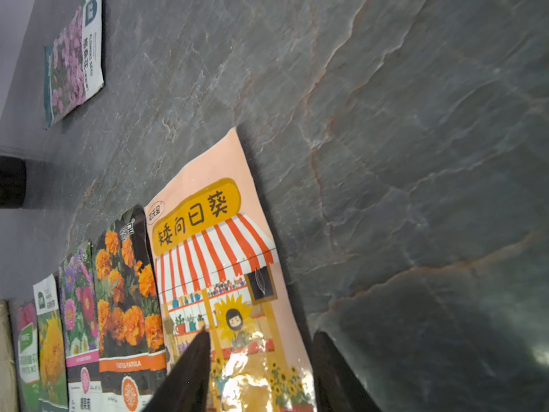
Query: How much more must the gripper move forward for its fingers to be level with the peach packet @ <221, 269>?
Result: 4.8 centimetres
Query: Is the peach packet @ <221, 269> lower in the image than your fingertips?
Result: no
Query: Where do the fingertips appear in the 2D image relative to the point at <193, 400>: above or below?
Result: above
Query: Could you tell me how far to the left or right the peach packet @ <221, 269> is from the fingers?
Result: 2.2 centimetres to the left
